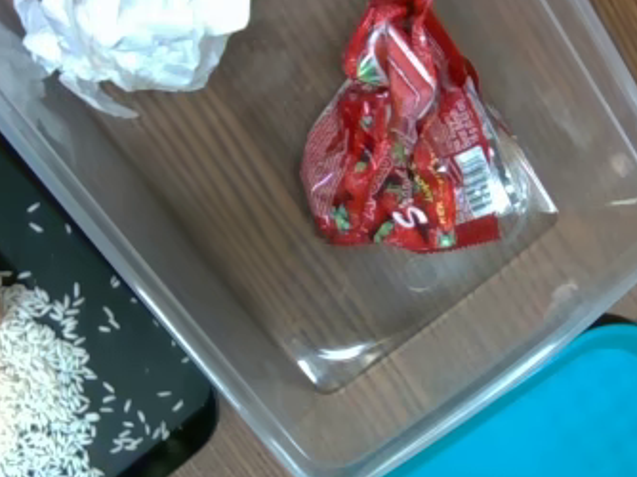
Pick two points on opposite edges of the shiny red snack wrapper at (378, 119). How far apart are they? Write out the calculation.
True size: about 8.3 cm
Edges: (312, 130), (483, 104)
Size in pixels = sqrt((483 - 312)^2 + (130 - 104)^2) = 173 px
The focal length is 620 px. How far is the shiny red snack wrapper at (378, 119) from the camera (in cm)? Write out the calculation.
Distance = focal length * true size / size in pixels = 620 * 8.3 / 173 = 29.7 cm
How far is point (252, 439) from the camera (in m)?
0.32
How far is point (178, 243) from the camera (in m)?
0.29
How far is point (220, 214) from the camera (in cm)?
30.1
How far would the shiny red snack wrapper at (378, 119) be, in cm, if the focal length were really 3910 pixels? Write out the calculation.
Distance = focal length * true size / size in pixels = 3910 * 8.3 / 173 = 187.6 cm
